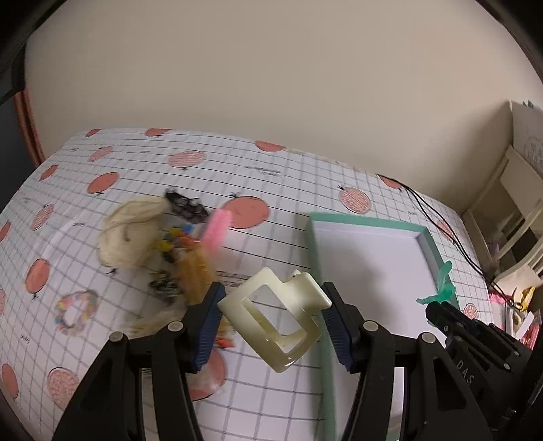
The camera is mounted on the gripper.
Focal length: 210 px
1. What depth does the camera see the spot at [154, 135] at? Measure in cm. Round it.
About 41 centimeters
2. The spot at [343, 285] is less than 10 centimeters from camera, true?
No
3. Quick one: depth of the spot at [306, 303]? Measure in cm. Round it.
About 10 centimeters
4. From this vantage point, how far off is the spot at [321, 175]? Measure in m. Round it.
About 0.38 meters
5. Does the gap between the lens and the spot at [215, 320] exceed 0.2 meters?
No
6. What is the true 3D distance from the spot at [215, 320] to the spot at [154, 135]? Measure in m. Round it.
About 0.50 meters
